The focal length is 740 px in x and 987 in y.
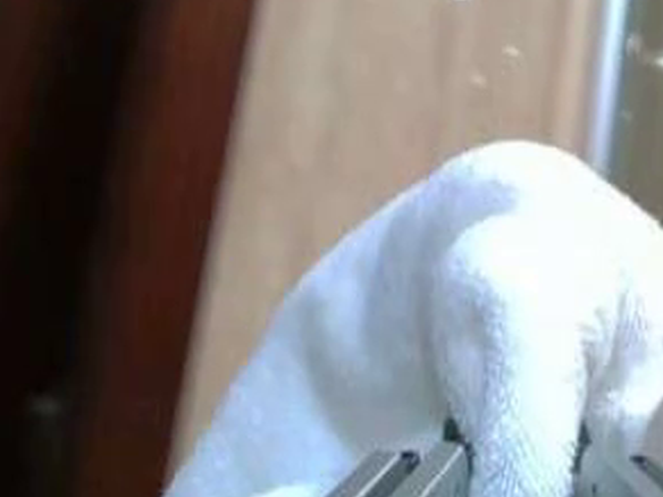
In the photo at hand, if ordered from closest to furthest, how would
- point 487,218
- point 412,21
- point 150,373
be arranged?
1. point 487,218
2. point 150,373
3. point 412,21

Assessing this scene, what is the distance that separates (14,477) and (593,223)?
0.52 meters

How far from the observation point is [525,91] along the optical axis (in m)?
0.84

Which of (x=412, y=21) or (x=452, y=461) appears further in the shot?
(x=412, y=21)

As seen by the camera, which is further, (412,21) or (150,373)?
(412,21)

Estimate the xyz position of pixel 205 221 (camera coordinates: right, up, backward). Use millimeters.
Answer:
(-90, 16, -582)

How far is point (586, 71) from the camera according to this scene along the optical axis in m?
0.92

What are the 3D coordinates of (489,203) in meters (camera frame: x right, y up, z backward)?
(0.041, 0.009, -0.185)

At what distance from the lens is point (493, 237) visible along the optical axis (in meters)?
0.17

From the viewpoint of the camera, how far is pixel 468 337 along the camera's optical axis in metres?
0.17

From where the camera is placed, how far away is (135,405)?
1.838ft

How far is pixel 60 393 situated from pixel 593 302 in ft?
1.61

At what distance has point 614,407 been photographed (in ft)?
0.57

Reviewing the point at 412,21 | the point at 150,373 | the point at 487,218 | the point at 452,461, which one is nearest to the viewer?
the point at 452,461

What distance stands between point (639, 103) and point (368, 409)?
0.84 m

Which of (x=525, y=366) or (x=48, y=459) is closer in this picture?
(x=525, y=366)

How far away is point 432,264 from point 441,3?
23.63 inches

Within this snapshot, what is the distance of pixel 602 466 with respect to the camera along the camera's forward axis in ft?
0.46

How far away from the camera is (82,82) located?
63.1 cm

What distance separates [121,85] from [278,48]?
4.81 inches

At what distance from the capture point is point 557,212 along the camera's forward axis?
18.0 centimetres

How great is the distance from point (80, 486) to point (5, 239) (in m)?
0.15

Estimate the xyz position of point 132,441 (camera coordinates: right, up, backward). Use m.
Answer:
(-0.134, -0.101, -0.561)
